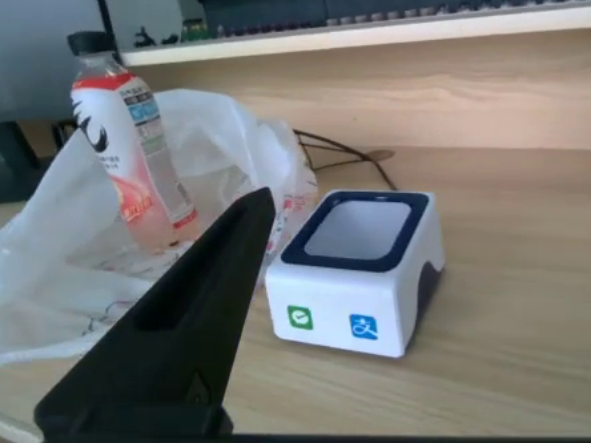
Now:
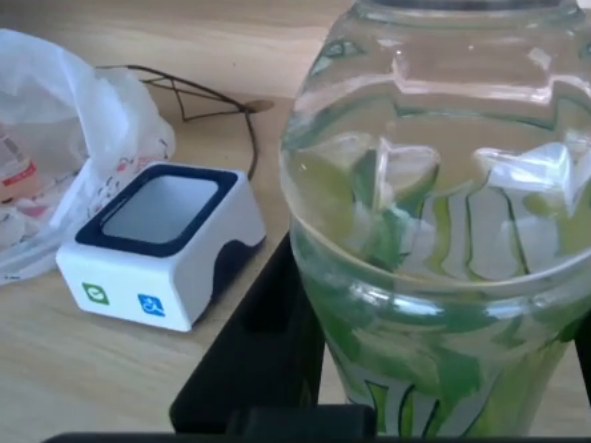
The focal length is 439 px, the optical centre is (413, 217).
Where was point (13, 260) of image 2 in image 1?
hidden
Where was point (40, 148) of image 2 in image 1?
[199, 195]
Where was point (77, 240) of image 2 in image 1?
[284, 260]
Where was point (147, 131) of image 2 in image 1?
[300, 172]
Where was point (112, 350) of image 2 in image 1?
[320, 378]
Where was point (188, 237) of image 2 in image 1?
[400, 252]
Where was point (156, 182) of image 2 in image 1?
[342, 208]
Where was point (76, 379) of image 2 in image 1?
[292, 408]
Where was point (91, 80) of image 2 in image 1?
[254, 126]
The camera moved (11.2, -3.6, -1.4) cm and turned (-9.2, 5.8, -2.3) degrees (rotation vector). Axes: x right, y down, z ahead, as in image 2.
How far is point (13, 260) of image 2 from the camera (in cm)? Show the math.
Match in image 1: hidden, so can't triangulate
Depth ≈ 33.8 cm
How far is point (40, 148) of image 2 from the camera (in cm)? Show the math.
Match in image 1: (199, 195)
Lens distortion: small
Without the rotation = (199, 195) rotated by (9.2, -5.8, 2.3) degrees = (138, 109)
Shift in x = 138 - 40 = 98 px
Pixels from centre = 138 - 413 = -275 px
Depth = (focal length × move right - pixels from centre × move ahead) / shift = (439 × 11.2 - (-275) × (-1.4)) / 98 = (4916.8 - 385) / 98 = 4531.8 / 98 = 46.2 cm
